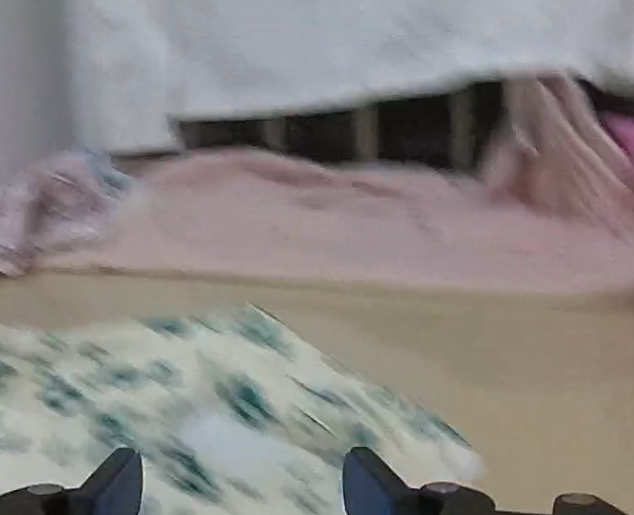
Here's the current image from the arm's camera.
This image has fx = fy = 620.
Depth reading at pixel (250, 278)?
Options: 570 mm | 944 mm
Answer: 570 mm
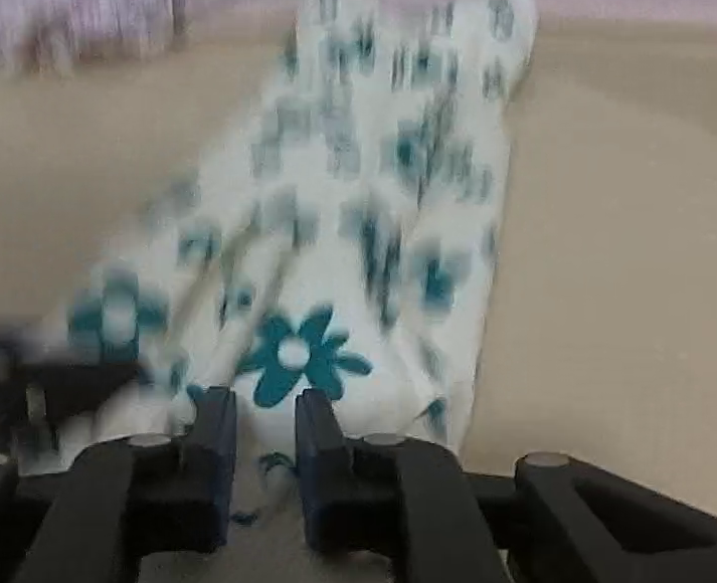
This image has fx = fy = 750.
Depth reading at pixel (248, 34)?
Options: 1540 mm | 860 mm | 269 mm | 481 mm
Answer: 481 mm
